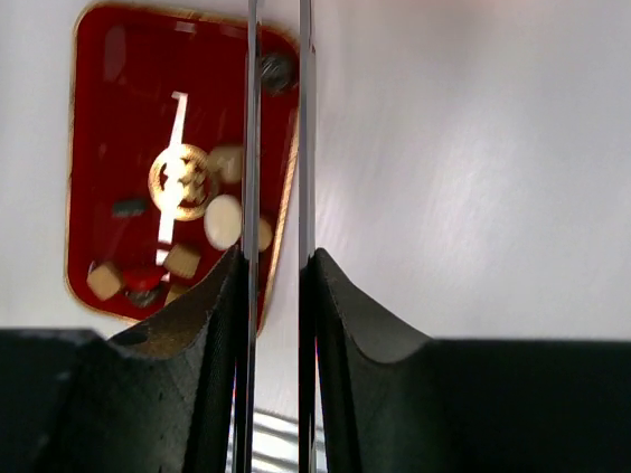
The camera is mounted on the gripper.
Is 0.2 m more than the distance from the fingertips to the tan square @ 106,282? (Y/N)

N

Report fingertip-to-dark red tray @ 141,56 range. Report lengths in m. Leave out the unit.

0.226

